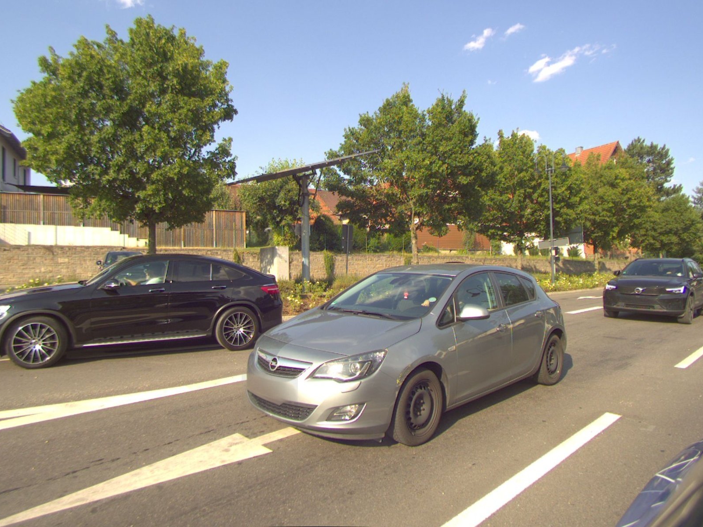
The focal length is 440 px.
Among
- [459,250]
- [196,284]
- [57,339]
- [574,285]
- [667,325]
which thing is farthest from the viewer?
[459,250]

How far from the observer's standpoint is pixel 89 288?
6073 mm

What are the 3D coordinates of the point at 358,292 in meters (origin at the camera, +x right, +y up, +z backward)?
(0.07, -0.32, -5.15)

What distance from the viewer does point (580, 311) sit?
13479 mm

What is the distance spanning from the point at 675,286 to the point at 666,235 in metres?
31.2

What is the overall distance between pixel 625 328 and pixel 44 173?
55.2 ft

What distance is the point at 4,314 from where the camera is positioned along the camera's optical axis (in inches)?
224

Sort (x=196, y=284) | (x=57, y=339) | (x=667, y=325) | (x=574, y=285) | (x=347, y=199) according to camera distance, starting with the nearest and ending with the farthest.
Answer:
(x=57, y=339)
(x=196, y=284)
(x=667, y=325)
(x=347, y=199)
(x=574, y=285)

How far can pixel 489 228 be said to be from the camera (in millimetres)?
28200

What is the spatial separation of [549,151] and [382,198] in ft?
43.8

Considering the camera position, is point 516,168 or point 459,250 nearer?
point 516,168

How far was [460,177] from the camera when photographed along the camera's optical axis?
1611 cm

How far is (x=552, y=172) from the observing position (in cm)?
2362

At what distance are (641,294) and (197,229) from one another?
24249 millimetres

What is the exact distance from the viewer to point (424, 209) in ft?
53.9

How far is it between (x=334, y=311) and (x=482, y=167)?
13.9 metres

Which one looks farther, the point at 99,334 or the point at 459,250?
the point at 459,250

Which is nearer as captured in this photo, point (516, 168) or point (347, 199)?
point (347, 199)

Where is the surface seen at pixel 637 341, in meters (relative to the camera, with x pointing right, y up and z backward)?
(5.24, -1.38, -8.48)

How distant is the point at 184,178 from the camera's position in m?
11.0

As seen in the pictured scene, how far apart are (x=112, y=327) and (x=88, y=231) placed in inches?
905

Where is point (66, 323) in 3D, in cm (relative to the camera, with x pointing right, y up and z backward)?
(-401, -80, -585)

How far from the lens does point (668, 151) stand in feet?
177
